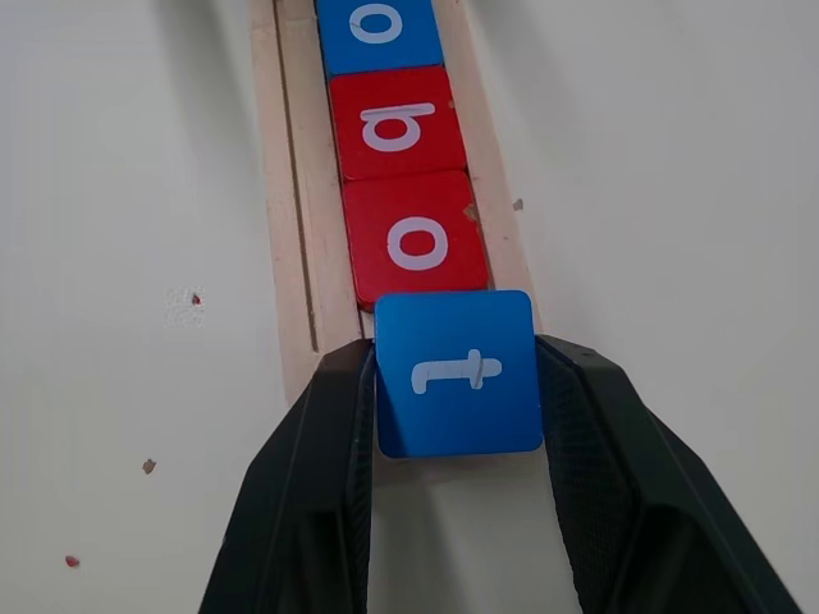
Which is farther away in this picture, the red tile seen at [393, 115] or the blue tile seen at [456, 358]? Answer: The red tile
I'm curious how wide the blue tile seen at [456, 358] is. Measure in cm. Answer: Around 3 centimeters
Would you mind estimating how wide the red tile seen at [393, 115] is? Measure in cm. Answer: Around 3 centimeters
